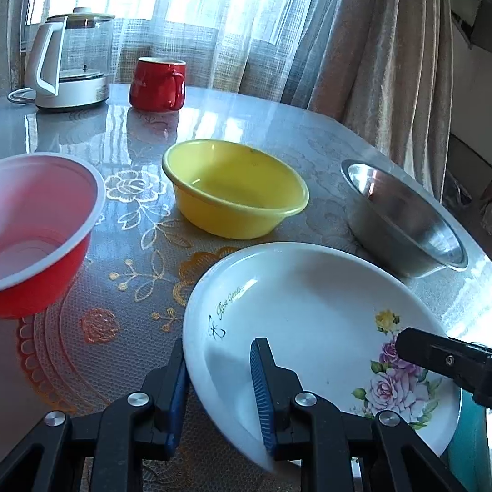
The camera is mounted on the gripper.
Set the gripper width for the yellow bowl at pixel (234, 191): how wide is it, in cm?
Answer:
approximately 9.9 centimeters
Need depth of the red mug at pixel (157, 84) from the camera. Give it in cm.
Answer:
approximately 34.3 centimeters
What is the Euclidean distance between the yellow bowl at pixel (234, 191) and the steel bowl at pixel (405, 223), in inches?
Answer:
approximately 8.5 inches
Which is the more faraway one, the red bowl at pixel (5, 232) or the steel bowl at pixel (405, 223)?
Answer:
the steel bowl
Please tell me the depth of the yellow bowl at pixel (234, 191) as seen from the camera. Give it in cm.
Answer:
approximately 25.1 centimeters
